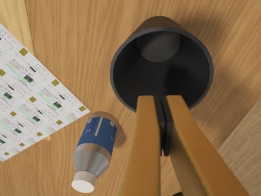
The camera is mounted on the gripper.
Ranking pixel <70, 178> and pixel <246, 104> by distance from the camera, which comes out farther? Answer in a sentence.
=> Pixel <70, 178> is further away.
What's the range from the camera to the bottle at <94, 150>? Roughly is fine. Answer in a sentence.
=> The depth is 26 centimeters.
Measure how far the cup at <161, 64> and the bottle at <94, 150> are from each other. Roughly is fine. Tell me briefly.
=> About 15 centimeters, straight-line.
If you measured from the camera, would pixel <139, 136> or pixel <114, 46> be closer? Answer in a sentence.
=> The closer one is pixel <139, 136>.
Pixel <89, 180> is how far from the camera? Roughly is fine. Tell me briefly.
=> 24 centimeters.
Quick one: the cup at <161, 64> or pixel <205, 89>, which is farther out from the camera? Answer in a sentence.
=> The cup at <161, 64> lies farther out.
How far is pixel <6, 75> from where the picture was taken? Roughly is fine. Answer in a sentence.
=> It's roughly 31 centimeters from the lens.
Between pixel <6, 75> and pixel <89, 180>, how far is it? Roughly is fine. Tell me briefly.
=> Estimated: 22 centimeters.
